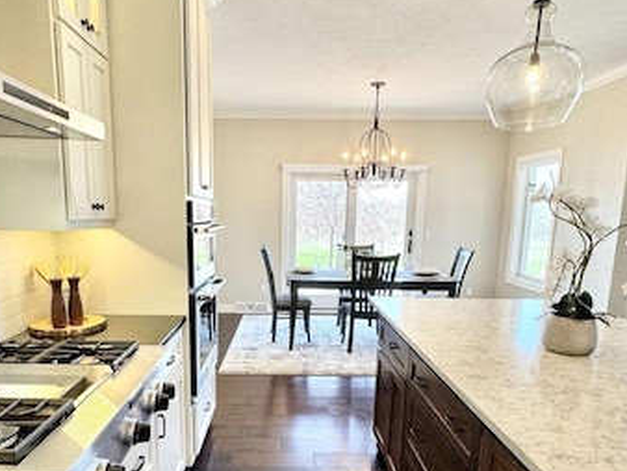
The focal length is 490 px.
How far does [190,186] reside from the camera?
8.12ft

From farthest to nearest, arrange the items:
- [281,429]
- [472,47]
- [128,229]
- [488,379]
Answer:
[472,47]
[281,429]
[128,229]
[488,379]

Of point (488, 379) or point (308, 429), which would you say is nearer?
point (488, 379)

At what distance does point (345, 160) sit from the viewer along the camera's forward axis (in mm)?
6360

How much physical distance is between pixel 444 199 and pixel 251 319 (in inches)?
122

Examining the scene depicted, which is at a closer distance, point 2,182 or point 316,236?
point 2,182

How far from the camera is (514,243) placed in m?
6.74

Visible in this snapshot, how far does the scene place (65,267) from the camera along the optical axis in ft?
7.05

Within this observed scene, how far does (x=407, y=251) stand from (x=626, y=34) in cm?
346

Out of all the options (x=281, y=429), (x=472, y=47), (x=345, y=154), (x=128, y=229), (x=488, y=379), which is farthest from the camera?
(x=345, y=154)

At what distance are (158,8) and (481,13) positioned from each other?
218 cm

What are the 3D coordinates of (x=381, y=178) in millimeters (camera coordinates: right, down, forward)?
(735, -594, 5753)

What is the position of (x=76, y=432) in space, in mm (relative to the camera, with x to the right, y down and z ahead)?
(-575, 480, 1077)

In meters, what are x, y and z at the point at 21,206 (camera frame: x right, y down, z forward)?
(-1.11, -0.10, 1.78)

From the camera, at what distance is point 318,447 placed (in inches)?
113

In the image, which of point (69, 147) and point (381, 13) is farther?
point (381, 13)

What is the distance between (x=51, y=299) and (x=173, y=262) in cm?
60

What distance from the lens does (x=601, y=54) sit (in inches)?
179

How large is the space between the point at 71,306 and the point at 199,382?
0.82m

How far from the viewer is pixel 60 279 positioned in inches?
79.5

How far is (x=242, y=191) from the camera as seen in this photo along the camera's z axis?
262 inches

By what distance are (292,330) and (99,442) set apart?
386cm

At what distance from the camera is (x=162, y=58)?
7.64 feet
